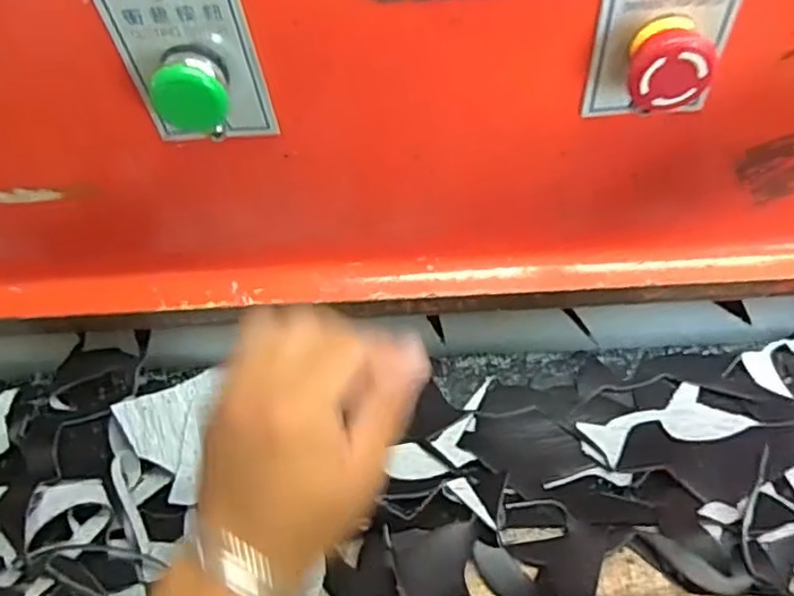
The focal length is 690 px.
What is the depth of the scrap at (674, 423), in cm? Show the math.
Opposite edges: (592, 456), (747, 415)
True size ≈ 11.6 cm
Apparent size = √((747 - 592)² + (456 - 415)²) = 160 px
Depth = focal length · true size / apparent size = 690 · 11.6 / 160 = 50.0 cm
